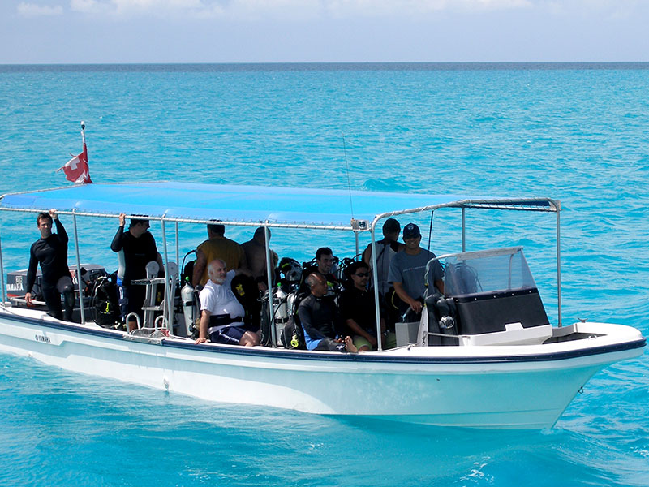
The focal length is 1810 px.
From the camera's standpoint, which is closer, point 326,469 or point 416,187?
point 326,469

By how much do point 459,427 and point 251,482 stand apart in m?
2.17

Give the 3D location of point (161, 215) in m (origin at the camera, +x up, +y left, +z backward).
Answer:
(0.30, 1.74, -19.27)

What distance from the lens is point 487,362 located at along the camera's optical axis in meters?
16.2

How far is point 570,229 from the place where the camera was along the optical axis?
148 feet

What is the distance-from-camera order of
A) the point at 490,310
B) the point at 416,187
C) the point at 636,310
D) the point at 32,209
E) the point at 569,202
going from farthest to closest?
the point at 416,187 → the point at 569,202 → the point at 636,310 → the point at 32,209 → the point at 490,310

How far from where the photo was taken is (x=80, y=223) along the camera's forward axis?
1885 inches

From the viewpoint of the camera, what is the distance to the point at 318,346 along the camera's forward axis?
17750 mm

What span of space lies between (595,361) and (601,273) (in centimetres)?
1930

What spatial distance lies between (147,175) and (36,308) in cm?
4846

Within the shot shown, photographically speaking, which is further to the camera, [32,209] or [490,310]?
[32,209]

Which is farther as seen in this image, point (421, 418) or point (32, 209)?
point (32, 209)

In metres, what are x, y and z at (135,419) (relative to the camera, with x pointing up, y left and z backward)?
(-1.91, 2.05, -19.63)

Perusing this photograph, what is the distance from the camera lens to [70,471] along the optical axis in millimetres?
17657

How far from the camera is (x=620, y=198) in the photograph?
53.5m

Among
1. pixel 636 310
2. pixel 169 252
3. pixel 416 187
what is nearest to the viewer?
pixel 636 310

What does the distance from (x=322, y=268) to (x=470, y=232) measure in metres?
26.6

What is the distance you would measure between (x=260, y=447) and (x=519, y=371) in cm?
311

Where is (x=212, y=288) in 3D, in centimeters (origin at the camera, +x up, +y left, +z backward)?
(-48, 119, -1928)

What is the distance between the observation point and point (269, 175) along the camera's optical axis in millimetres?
71251

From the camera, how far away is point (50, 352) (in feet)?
73.8

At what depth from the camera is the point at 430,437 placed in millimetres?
17734

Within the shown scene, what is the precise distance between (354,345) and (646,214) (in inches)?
1235
